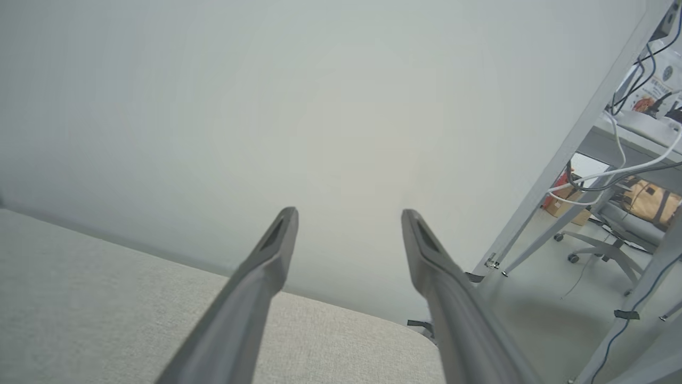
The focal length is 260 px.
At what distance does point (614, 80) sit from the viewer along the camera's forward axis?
15.31 inches

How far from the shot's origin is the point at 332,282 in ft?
1.908

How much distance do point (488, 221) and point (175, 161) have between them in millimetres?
609

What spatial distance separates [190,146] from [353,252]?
1.226ft

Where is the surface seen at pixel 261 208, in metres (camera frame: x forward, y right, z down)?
(0.523, -0.154, 0.035)

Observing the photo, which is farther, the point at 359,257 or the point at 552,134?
the point at 359,257

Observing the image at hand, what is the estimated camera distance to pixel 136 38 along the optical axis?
398mm

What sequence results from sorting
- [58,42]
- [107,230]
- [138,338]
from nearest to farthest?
[138,338], [58,42], [107,230]

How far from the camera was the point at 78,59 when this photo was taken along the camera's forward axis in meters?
0.394

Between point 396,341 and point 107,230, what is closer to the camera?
point 396,341

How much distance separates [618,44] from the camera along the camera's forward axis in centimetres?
36.5

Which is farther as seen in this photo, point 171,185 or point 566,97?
point 171,185

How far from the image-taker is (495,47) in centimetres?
37.8

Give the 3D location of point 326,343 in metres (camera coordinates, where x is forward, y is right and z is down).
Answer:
(0.350, -0.016, 0.204)

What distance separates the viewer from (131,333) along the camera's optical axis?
0.275 metres

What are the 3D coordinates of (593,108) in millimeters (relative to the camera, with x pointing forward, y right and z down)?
(408, 416, -135)

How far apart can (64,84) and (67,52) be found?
0.053 metres

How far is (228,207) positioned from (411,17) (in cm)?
45.0

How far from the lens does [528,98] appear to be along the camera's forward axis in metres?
0.405

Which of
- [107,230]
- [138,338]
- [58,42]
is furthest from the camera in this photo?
[107,230]

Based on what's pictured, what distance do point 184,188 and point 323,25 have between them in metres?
0.381

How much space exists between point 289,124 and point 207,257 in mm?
339

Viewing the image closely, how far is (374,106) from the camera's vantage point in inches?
16.87
